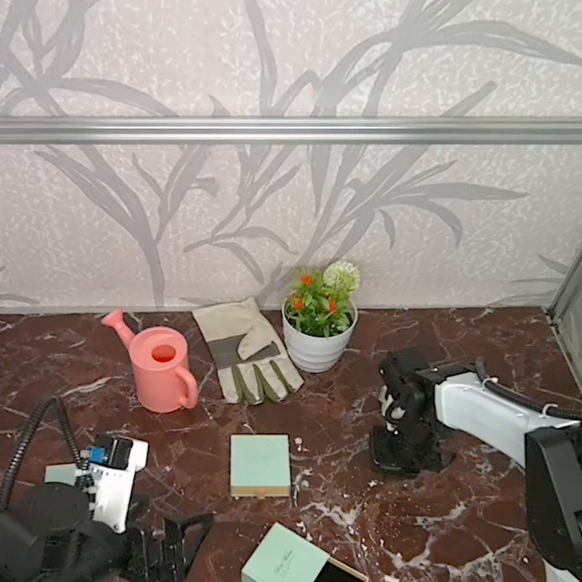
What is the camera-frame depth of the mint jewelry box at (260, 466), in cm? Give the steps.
True size ≈ 9.8 cm
Opposite edges: (228, 466), (291, 466)
Size in the image = 291 − 228 = 63 px
Focal length ≈ 620 px
Depth = focal length × true size / size in the image = 620 × 9.8 / 63 = 96.4 cm
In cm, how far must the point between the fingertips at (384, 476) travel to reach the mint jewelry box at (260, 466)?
20.0
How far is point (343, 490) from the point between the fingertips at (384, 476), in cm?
6.9
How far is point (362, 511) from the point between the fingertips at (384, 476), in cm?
7.0
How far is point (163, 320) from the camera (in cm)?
122.5
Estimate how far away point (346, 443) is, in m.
1.040
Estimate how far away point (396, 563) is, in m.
0.909
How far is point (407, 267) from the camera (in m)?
1.208
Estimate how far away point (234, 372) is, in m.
1.123
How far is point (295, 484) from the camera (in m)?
0.989
